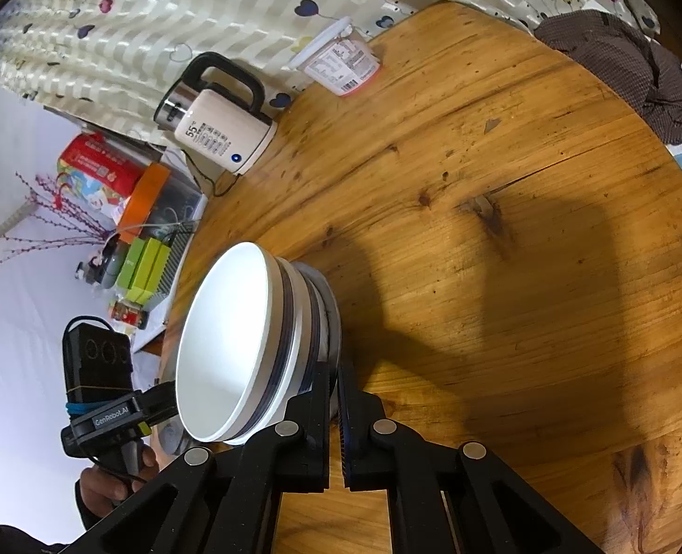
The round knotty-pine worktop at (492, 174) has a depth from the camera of 0.150 m.
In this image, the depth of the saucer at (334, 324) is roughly 0.137 m.
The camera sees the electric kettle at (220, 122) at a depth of 0.454 m.
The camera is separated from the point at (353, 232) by 0.219 m.
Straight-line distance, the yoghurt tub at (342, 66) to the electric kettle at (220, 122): 0.272 m.
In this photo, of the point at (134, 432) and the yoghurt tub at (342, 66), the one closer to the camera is the point at (134, 432).
